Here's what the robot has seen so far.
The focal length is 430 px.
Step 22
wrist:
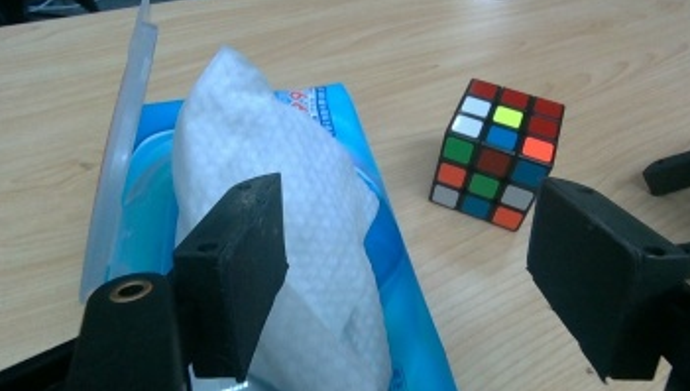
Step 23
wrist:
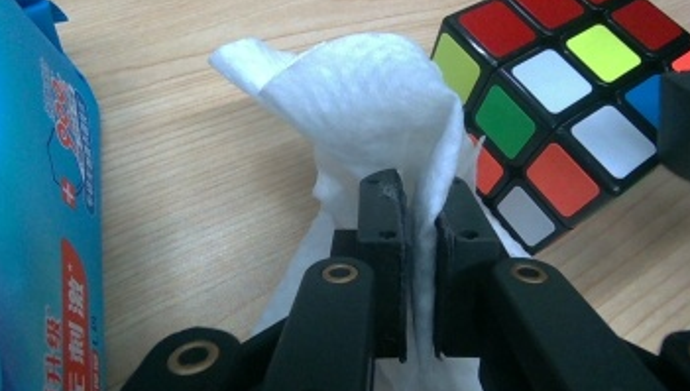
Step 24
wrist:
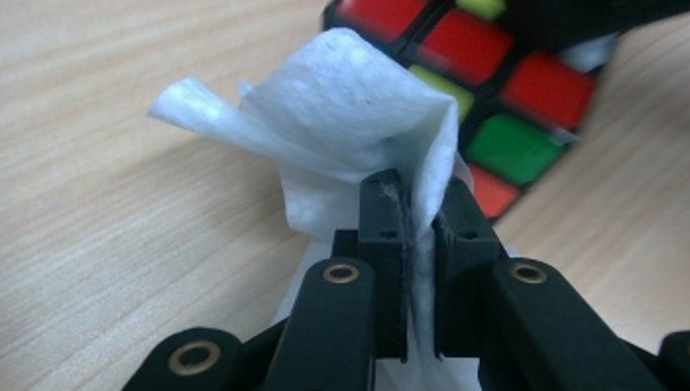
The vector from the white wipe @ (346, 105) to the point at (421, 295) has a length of 38 mm.
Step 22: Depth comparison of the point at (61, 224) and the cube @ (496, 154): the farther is the point at (61, 224).
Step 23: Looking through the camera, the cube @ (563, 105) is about 89 mm away.
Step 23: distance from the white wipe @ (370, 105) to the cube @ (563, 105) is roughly 43 mm
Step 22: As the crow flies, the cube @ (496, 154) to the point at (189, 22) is 310 mm.
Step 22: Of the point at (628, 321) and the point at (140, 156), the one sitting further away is the point at (140, 156).
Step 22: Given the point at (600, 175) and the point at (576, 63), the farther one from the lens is the point at (576, 63).
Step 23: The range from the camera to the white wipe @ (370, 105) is 81 mm.
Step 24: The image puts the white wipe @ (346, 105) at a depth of 79 mm.
